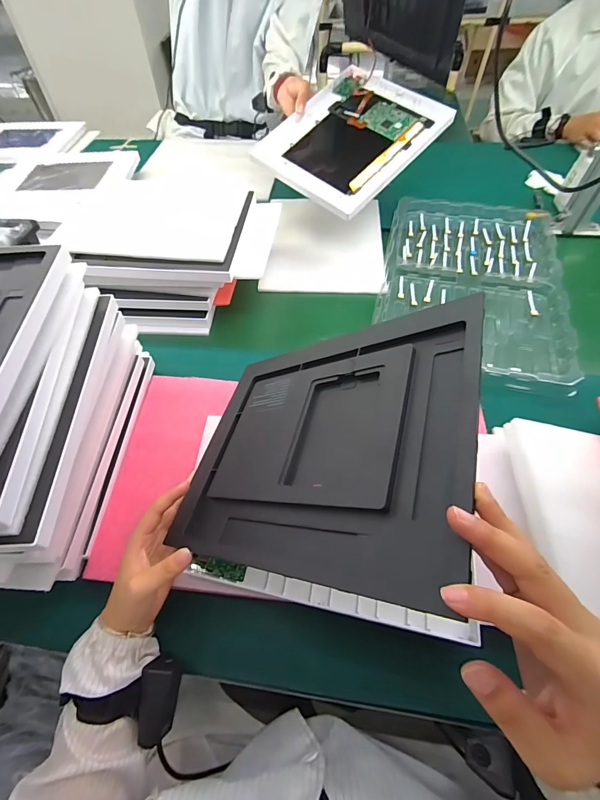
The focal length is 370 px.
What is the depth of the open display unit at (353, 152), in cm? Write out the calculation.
Opposite edges: (251, 154), (455, 111)
Physical size: about 40.6 cm
Size in the image = sqrt((455 - 251)^2 + (154 - 111)^2) = 208 px
Distance = focal length * physical size / size in the image = 370 * 40.6 / 208 = 72.2 cm
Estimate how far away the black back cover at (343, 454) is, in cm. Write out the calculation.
Opposite edges: (450, 301), (450, 617)
Physical size: about 29.5 cm
Size in the image = 617 - 301 = 316 px
Distance = focal length * physical size / size in the image = 370 * 29.5 / 316 = 34.5 cm
